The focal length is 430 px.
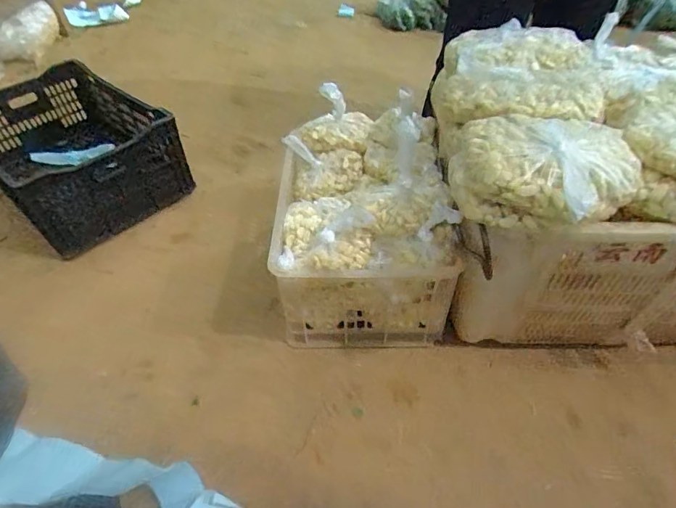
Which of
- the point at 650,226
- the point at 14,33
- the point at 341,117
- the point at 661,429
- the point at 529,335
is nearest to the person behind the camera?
the point at 650,226

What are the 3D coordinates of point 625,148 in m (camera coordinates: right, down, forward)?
(0.361, -0.132, 0.537)

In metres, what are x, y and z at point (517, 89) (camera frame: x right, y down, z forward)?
(0.250, -0.229, 0.597)

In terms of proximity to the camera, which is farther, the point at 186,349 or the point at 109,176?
the point at 109,176

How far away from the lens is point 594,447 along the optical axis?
69.3 cm

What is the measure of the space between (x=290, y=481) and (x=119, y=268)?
2.262 feet

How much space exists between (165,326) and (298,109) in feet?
3.08

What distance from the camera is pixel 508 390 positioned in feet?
2.55

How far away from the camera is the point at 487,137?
554mm

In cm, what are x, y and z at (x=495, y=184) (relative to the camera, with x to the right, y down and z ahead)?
(19.3, -8.5, 52.6)

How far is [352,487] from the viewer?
2.271ft

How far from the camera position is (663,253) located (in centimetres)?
59.1

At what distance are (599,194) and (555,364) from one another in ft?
1.35

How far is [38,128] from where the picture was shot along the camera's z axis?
138.6 cm

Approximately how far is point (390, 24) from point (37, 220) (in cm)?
168.5

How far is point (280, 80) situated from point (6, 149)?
3.059ft

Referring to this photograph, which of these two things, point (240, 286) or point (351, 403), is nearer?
point (351, 403)

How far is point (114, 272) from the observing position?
1069 mm

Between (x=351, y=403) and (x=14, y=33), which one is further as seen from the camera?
(x=14, y=33)

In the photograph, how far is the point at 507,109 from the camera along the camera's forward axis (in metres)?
0.57

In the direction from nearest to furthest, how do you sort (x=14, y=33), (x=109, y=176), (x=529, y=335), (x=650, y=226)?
(x=650, y=226) → (x=529, y=335) → (x=109, y=176) → (x=14, y=33)

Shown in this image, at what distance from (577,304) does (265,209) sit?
0.77m

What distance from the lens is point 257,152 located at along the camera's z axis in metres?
1.38
